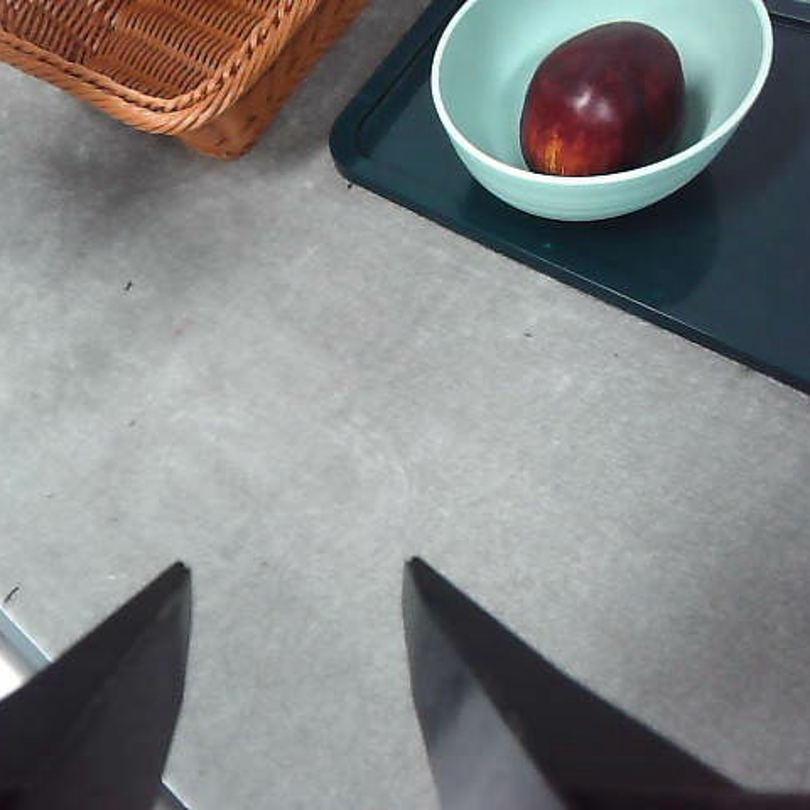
Could you tell me how far to the left or right the dark maroon plum is from the fingers?
(A) left: 11.4 cm (B) right: 11.4 cm
(B)
the depth at the black tray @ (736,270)?
(A) 29.8 cm (B) 18.2 cm
(A)
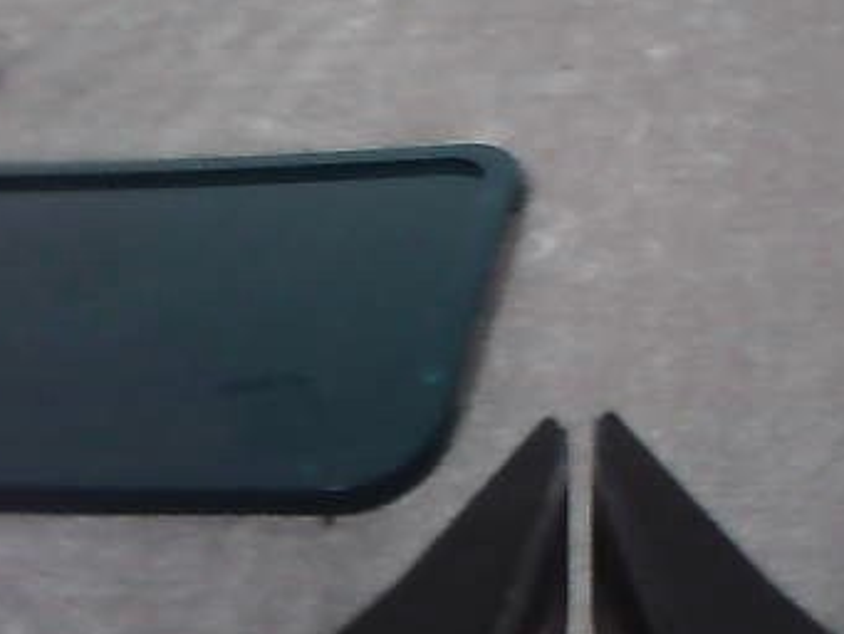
Could you tell me how far to the left or right the tray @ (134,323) is from the fingers?
(A) right: 13.8 cm (B) left: 13.8 cm
(B)
the depth at the tray?
(A) 10.6 cm (B) 19.3 cm (C) 35.2 cm
(C)
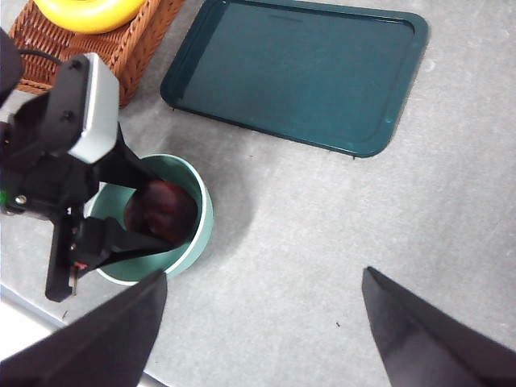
Could you tell me how far to the left or right the dark green rectangular tray @ (294,68) is from the fingers?
(A) right: 3.3 cm (B) left: 3.3 cm
(A)
the depth at the dark green rectangular tray @ (294,68)?
(A) 24.0 cm (B) 64.6 cm (C) 14.6 cm (D) 39.3 cm
(D)
